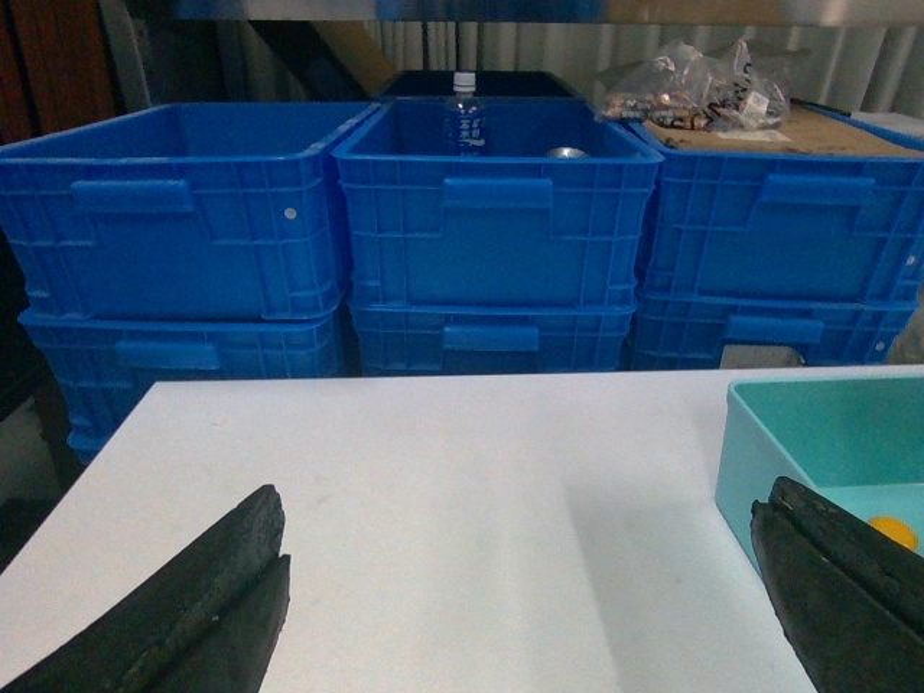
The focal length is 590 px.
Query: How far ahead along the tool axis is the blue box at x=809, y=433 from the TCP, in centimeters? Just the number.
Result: 26.4
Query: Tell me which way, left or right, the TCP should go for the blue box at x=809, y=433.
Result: right
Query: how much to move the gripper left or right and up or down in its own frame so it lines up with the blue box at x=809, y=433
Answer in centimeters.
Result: right 24.0; down 19.3
